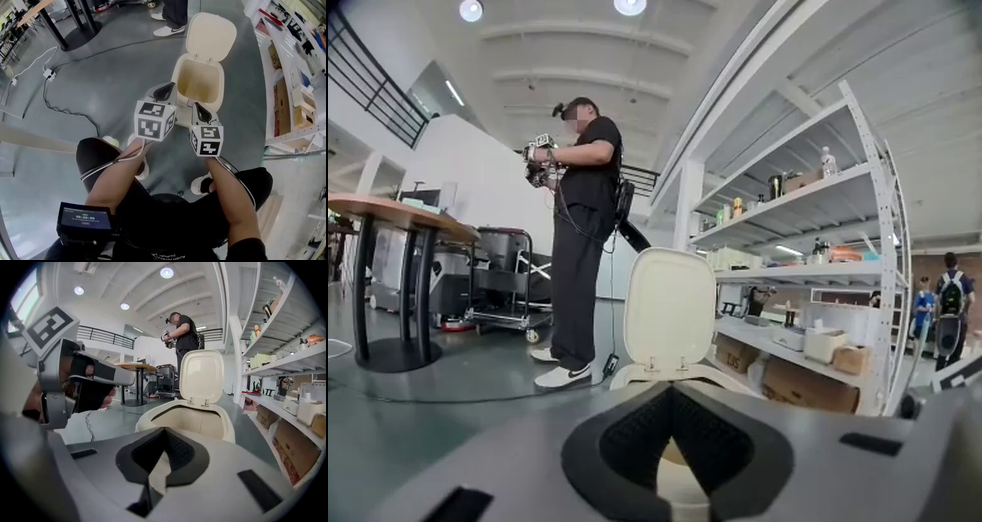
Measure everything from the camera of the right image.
Given the surface at (x=648, y=114) and the upright lid near (x=668, y=307), the farther one from the lens is the surface at (x=648, y=114).
Of the surface at (x=655, y=198) and the surface at (x=682, y=315), the one sitting further away is the surface at (x=655, y=198).
The surface at (x=664, y=194) is at a depth of 3.3m.
